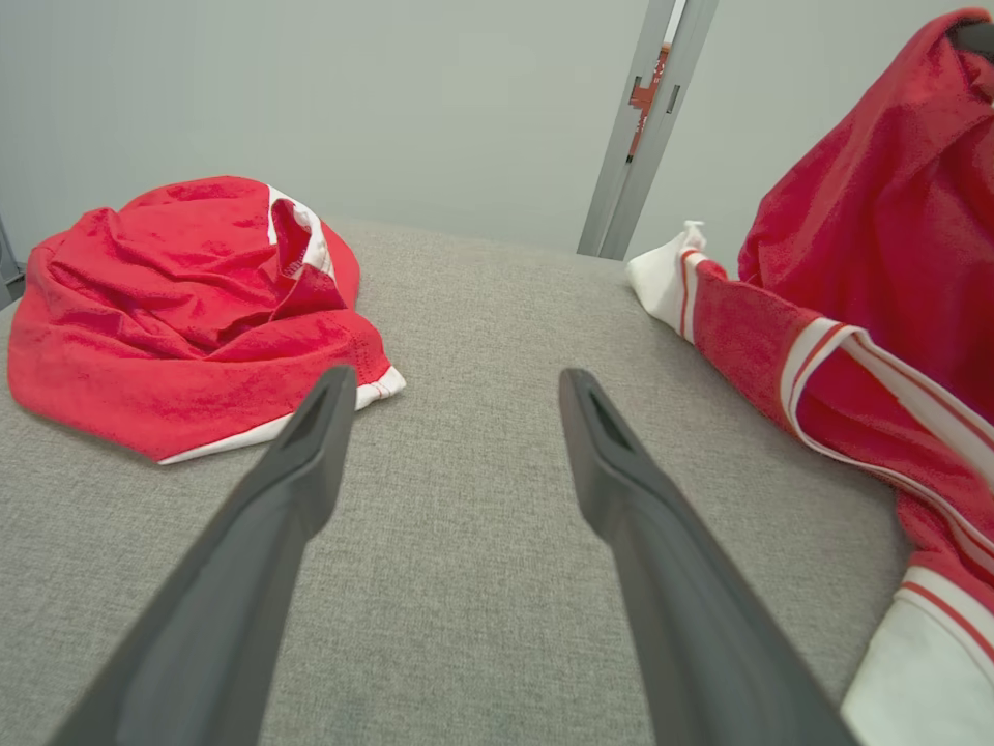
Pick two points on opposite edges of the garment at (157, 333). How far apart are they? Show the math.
Real size ≈ 20.6 cm
Edge pixels: (11, 384), (357, 264)
Apparent size = √((357 − 11)² + (384 − 264)²) = 366 px
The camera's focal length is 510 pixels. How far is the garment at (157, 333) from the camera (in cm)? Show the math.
Distance from the camera = focal length × real size ÷ apparent size = 510 × 20.6 ÷ 366 = 28.7 cm
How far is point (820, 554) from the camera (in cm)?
21.9
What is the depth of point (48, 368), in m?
0.238
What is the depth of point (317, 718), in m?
0.158
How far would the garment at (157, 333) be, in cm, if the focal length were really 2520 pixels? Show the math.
Distance from the camera = focal length × real size ÷ apparent size = 2520 × 20.6 ÷ 366 = 141.8 cm
